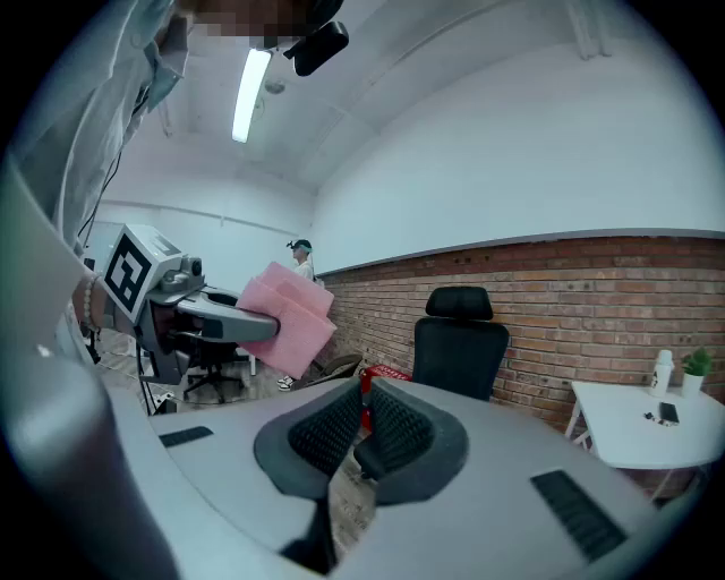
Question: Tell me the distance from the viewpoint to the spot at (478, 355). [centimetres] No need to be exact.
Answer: 80 centimetres.

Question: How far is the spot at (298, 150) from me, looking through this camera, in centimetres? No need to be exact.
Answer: 205 centimetres.

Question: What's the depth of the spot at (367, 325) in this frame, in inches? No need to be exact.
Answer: 67 inches.

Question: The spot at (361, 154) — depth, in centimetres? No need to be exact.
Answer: 194 centimetres.

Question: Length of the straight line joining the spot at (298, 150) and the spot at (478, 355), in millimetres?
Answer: 3195 millimetres.

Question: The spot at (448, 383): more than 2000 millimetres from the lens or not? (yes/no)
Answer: No.

